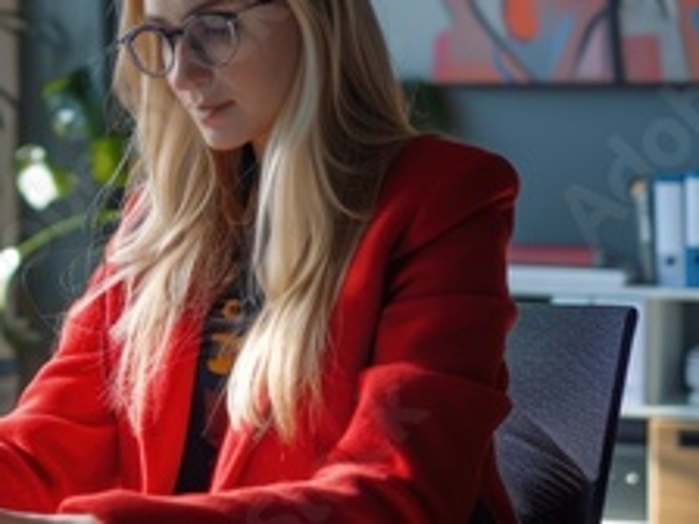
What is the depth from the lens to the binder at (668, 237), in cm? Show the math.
Edge pixels: (667, 176), (670, 286)
Physical size across the line of sight ≈ 22.9 cm
Apparent size = √((670 - 667)² + (286 - 176)²) = 110 px
Focal length ≈ 2160 px
Distance from the camera = focal length · physical size / apparent size = 2160 · 22.9 / 110 = 449.7 cm
